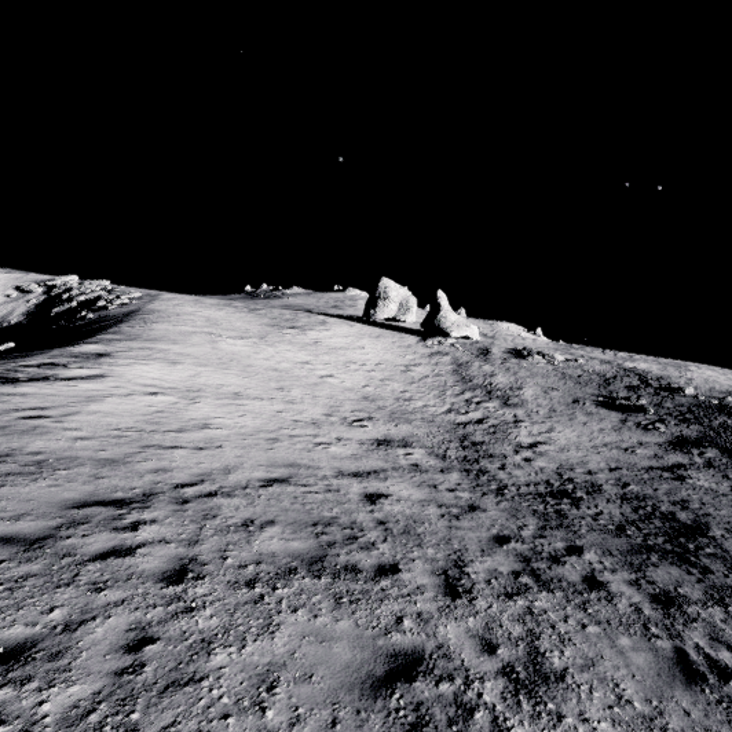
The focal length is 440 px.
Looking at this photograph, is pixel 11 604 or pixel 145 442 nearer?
pixel 11 604

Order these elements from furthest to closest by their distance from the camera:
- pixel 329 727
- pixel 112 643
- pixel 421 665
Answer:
pixel 421 665 > pixel 112 643 > pixel 329 727

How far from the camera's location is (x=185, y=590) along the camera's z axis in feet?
17.6

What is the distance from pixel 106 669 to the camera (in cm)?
385

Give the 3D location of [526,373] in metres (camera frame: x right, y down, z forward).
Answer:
(15.28, 0.86, 43.39)

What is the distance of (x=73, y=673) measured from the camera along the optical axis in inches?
147

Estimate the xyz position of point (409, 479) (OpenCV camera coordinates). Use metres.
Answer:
(1.35, 3.66, 14.04)

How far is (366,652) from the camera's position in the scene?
4.87 metres

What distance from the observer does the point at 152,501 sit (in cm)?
799

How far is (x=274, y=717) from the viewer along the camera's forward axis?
12.2 feet

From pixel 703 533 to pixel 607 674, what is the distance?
1057 cm

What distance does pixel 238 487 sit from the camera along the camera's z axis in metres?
9.74

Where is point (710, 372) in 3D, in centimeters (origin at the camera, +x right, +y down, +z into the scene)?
(3834, 88, 5181)

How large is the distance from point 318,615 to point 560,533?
807cm

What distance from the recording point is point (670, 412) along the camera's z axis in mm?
34064

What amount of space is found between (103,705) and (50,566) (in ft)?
8.47

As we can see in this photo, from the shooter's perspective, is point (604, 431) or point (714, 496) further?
point (604, 431)

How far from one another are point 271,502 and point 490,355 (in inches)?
1688

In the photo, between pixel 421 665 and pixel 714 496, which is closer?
pixel 421 665

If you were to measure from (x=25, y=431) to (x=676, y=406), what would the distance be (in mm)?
40863

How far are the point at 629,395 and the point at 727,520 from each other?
25.1 meters

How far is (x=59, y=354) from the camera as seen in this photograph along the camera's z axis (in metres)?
20.3

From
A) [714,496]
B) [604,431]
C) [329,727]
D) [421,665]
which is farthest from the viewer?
[604,431]
